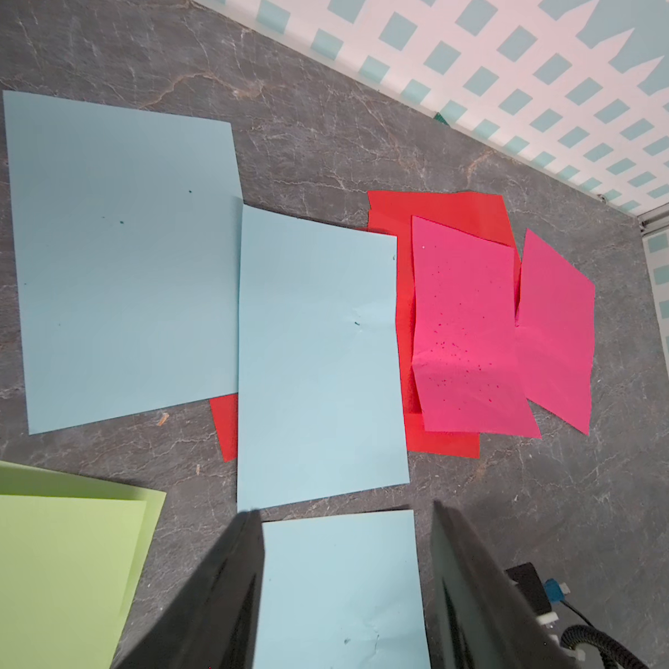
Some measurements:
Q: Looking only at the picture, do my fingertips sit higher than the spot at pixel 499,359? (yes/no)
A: No.
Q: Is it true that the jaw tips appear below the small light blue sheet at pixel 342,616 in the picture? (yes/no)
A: No.
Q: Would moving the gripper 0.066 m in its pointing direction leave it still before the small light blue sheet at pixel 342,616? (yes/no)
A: Yes.
